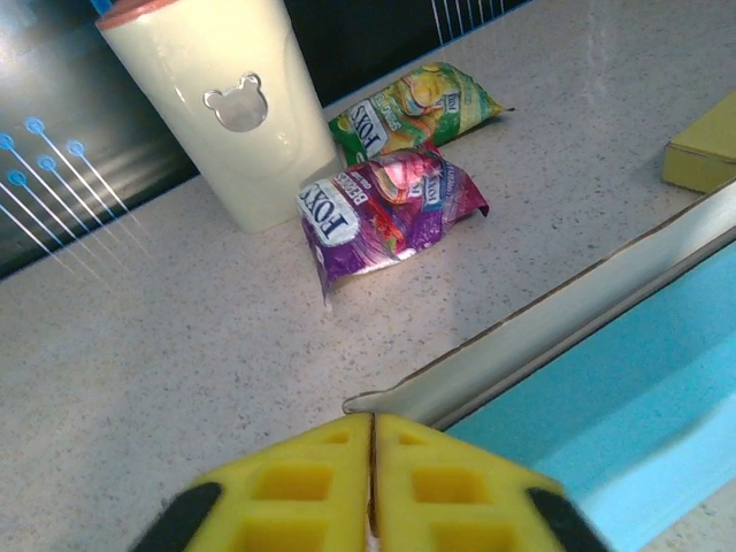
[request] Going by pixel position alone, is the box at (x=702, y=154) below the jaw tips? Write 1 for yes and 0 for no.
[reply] 0
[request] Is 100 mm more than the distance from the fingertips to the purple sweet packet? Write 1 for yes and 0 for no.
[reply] 0
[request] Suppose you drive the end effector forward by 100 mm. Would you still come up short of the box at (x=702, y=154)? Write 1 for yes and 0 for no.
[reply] 1
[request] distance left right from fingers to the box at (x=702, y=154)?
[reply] Right: 208 mm
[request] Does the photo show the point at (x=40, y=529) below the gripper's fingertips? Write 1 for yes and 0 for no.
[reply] 1
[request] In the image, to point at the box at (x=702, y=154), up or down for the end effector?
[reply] Up
